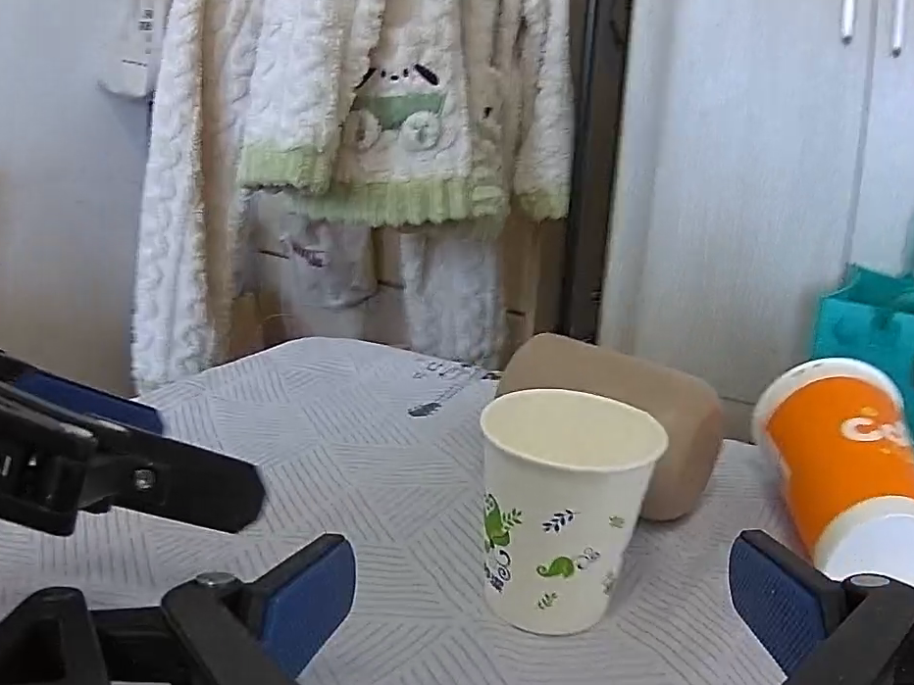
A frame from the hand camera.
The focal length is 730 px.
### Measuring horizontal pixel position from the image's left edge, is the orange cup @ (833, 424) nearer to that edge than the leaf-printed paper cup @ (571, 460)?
No.

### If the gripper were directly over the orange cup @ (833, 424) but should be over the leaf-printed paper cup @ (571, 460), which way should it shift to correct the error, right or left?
Left.

